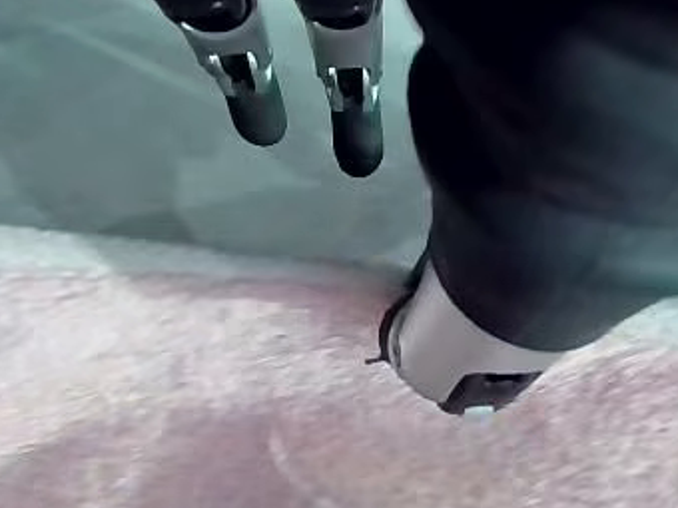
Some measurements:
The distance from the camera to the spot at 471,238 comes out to 76 millimeters.
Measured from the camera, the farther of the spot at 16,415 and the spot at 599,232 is the spot at 16,415.
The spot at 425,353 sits 108 millimeters from the camera.
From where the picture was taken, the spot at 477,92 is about 64 millimeters away.
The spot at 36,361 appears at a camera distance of 174 millimeters.
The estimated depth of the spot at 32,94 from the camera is 175 millimeters.
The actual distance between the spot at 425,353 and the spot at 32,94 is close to 132 millimeters.
